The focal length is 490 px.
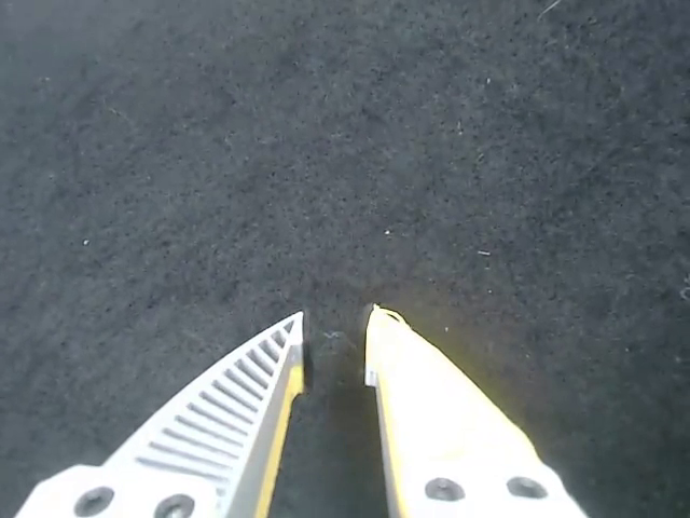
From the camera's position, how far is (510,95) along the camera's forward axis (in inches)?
5.47

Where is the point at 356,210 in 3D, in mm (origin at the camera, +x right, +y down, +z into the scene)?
(6, -12, 136)

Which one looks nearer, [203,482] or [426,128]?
[203,482]

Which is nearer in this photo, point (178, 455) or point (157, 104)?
point (178, 455)

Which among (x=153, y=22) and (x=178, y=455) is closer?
(x=178, y=455)

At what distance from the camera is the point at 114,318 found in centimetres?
13.7

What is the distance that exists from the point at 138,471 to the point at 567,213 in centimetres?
11.7

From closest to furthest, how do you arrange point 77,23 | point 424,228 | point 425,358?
point 425,358 → point 424,228 → point 77,23

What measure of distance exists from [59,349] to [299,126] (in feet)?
0.300

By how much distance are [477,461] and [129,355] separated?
0.096m

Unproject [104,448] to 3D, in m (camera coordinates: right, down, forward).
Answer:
(-0.061, 0.052, 0.131)

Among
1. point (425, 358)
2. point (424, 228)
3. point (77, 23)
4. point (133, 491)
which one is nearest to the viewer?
point (133, 491)

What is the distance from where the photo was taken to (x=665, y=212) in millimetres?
129

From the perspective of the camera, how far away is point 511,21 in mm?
143

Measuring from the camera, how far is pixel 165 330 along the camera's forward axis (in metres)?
0.135

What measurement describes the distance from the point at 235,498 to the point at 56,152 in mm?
120

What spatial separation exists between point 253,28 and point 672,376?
149mm

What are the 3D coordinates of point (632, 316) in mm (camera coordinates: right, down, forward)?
(76, 16, 125)

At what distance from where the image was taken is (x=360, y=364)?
129 mm

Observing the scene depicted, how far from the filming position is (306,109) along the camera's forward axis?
0.143 meters

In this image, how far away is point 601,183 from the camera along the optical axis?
13.2 cm

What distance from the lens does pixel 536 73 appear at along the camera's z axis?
0.140 meters

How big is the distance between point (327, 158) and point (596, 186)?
7.3 centimetres
